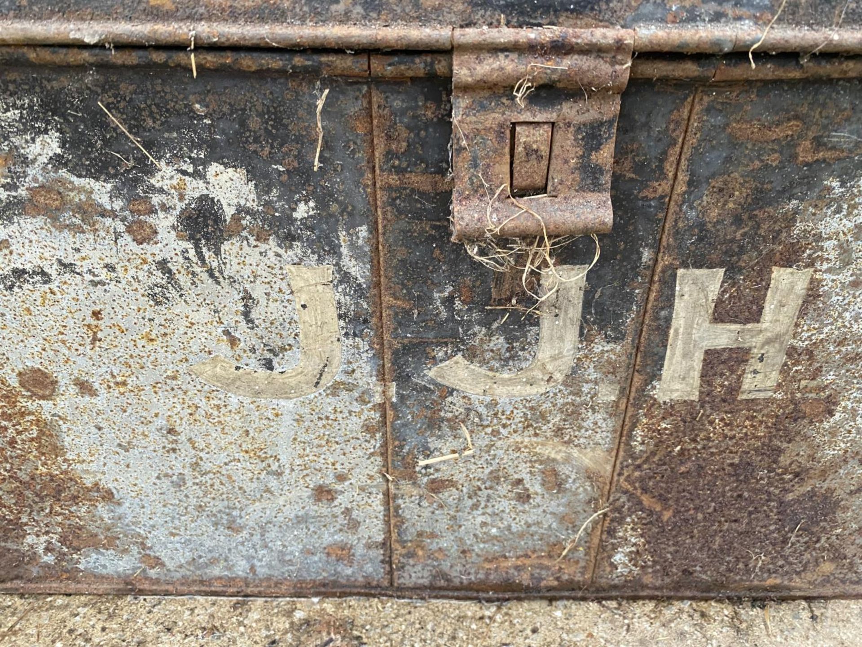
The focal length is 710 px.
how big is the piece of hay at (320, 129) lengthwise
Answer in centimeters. About 3.9 centimeters, I think.
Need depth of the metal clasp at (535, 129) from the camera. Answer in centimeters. The metal clasp at (535, 129) sits about 31.9 centimeters away.
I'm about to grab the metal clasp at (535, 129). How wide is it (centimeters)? It's about 7.4 centimeters across.
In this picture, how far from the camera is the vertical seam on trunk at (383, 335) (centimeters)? Close to 39.6 centimeters.
